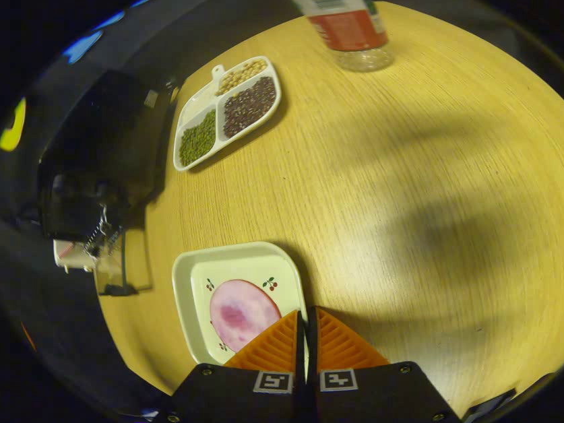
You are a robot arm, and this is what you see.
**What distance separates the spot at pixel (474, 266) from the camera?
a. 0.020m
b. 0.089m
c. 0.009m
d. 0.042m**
b.

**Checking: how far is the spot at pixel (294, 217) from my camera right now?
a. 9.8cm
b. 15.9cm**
b.

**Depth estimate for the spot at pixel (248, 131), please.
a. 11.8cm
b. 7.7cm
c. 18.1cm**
c.

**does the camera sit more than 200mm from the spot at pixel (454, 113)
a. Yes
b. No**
b.

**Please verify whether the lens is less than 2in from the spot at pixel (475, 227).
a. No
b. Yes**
a.

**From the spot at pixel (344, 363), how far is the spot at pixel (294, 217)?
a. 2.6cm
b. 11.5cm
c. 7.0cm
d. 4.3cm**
b.

